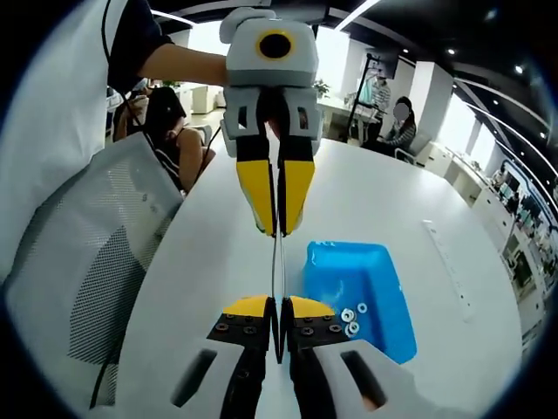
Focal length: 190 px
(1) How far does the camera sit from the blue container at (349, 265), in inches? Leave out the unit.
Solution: 9.9
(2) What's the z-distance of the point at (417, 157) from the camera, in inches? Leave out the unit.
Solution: 64.4
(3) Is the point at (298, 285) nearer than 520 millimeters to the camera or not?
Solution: yes
